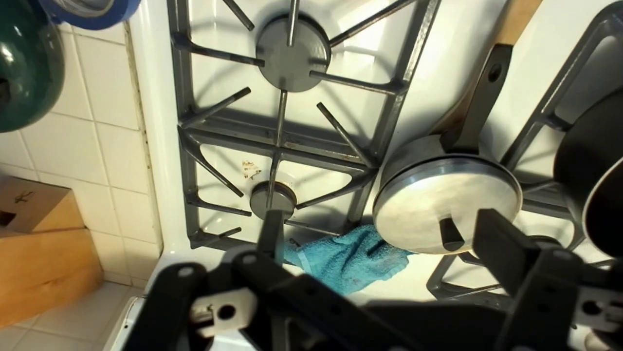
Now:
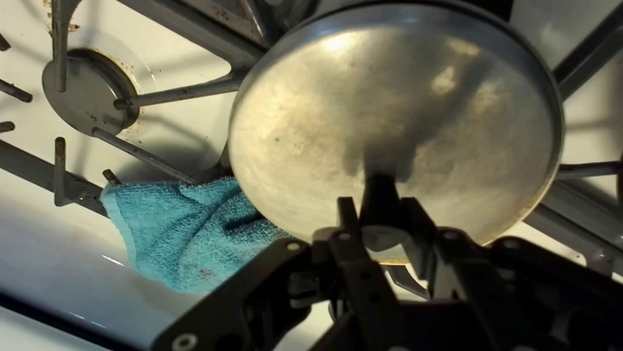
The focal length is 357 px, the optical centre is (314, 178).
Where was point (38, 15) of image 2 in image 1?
[239, 170]
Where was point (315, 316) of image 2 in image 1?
[418, 293]
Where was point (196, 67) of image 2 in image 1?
[323, 175]
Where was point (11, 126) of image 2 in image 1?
[240, 229]
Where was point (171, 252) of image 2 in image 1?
[335, 273]
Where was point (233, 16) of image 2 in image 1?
[350, 157]
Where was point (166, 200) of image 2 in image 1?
[328, 247]
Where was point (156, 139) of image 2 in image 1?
[304, 213]
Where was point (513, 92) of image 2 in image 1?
[488, 181]
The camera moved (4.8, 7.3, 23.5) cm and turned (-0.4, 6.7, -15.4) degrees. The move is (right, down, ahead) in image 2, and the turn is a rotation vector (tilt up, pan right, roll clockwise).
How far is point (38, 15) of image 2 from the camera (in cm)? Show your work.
Match in image 1: (239, 170)
Lens distortion: small
With the camera's turn undone = (239, 170) rotated by (0.4, -6.7, 15.4) degrees = (200, 141)
Disparity in x = 200 - 38 = 162 px
Pixels from centre = 200 - 314 = -114 px
Depth = (focal length * move right - pixels from centre * move ahead) / disparity = (357 * 4.8 - (-114) * 23.5) / 162 = (1713.6 - (-2679)) / 162 = 4392.6 / 162 = 27.1 cm
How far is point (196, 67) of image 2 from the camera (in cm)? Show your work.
Match in image 1: (323, 175)
Lens distortion: small
With the camera's turn undone = (323, 175) rotated by (0.4, -6.7, 15.4) degrees = (282, 169)
Disparity in y = 169 - 67 = 102 px
Pixels from centre = 169 - 178 = -9 px
Depth = (focal length * move down - pixels from centre * move ahead) / disparity = (357 * 7.3 - (-9) * 23.5) / 102 = (2606.1 - (-211.5)) / 102 = 2817.6 / 102 = 27.6 cm
